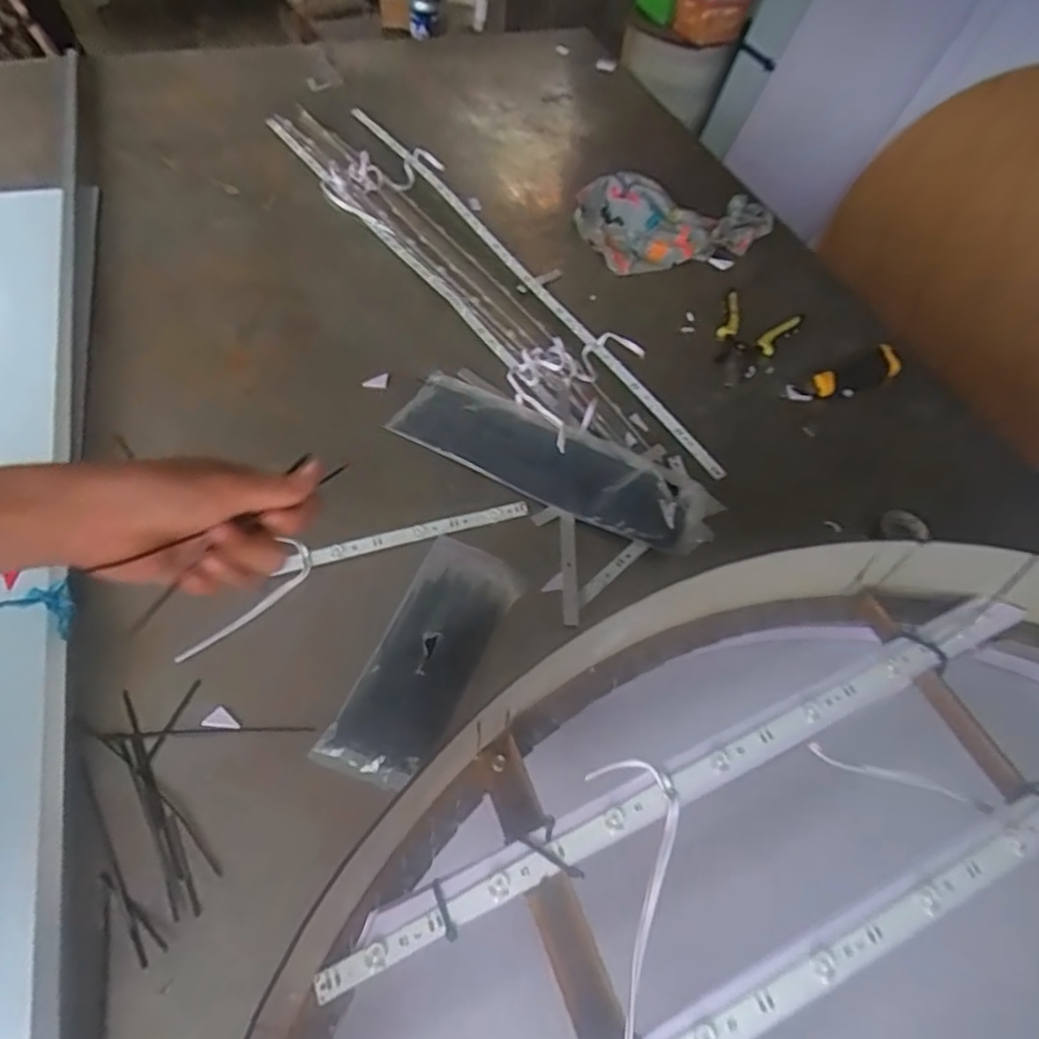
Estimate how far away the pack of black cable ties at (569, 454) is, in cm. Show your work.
Opposite edges: (407, 402), (710, 535)
Physical span ≈ 33.7 cm
Span in pixels = √((710 − 407)² + (535 − 402)²) = 331 px
Focal length ≈ 670 px
Distance from the camera = focal length × physical span / span in pixels = 670 × 33.7 / 331 = 68.2 cm
